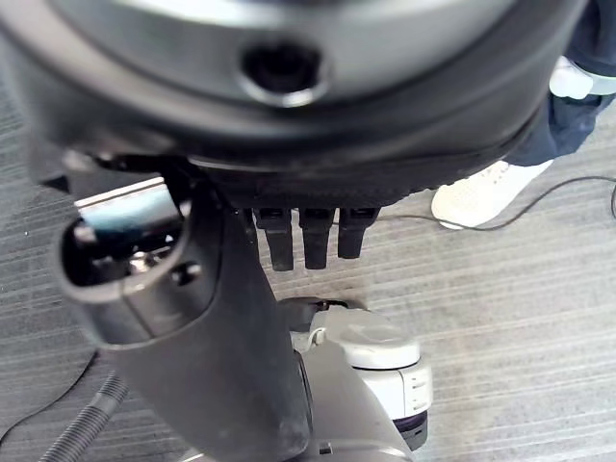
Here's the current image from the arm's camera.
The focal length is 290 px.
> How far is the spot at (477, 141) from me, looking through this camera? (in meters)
0.063m
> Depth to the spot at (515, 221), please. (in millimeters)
587mm
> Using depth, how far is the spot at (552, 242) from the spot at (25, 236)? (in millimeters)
1304mm
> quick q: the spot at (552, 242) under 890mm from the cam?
yes
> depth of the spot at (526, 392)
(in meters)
0.552m
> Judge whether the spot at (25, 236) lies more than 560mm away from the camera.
yes
